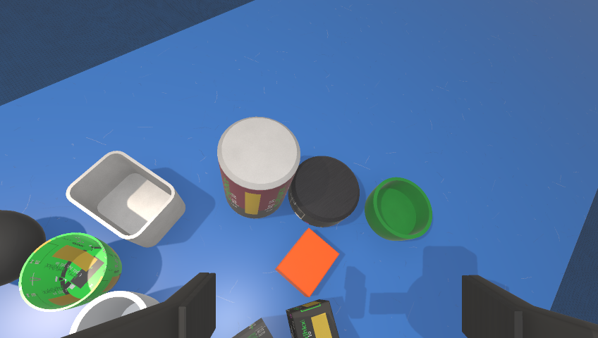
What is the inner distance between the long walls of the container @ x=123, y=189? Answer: 5.6cm
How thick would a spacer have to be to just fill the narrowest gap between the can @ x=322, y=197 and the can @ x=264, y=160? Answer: 0.3cm
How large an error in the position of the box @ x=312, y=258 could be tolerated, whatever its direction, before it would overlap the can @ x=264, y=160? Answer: 4.3cm
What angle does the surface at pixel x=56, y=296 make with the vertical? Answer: 10°
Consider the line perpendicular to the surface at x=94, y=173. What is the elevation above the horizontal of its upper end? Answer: 1°
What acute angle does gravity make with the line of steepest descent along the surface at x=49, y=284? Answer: 9°
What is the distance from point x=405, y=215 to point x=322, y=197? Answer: 12.3cm
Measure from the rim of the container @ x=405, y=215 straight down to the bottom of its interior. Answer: 2.5cm
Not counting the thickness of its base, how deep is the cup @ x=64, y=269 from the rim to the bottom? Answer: 4.5cm
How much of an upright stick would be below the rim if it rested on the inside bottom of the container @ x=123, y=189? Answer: 5.1cm
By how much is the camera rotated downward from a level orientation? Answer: 64°
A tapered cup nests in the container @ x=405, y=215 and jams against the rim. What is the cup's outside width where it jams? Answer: 6.9cm
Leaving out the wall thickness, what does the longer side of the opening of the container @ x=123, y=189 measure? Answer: 7.6cm
